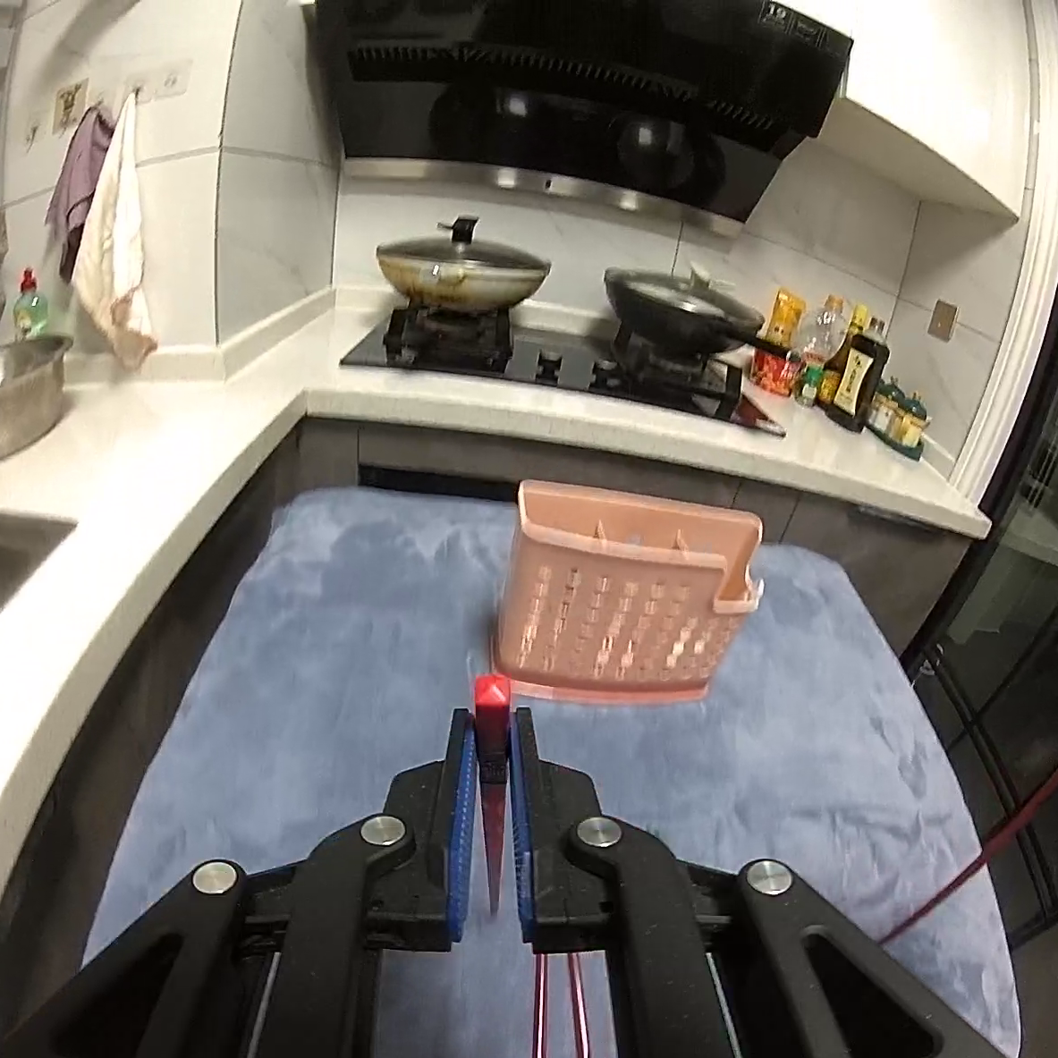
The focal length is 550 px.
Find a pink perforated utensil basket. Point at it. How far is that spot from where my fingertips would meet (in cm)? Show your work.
Where the fingertips would meet: pixel (490, 724), depth ≈ 13.1 cm
Pink perforated utensil basket: pixel (625, 616), depth ≈ 36.7 cm
Ahead = object depth - fingertip depth = 36.7 - 13.1 = 23.6 cm
Right of the fingertips ≈ 9.1 cm
Down from the fingertips ≈ -1.0 cm
Total distance = sqrt(ahead^2 + right^2 + down^2) = sqrt(23.6^2 + 9.1^2 + (-1.0)^2) = 25.3 cm
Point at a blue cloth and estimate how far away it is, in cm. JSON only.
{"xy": [330, 715], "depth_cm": 38.0}
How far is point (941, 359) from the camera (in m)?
0.905
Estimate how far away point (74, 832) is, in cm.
28.5
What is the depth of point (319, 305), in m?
1.052
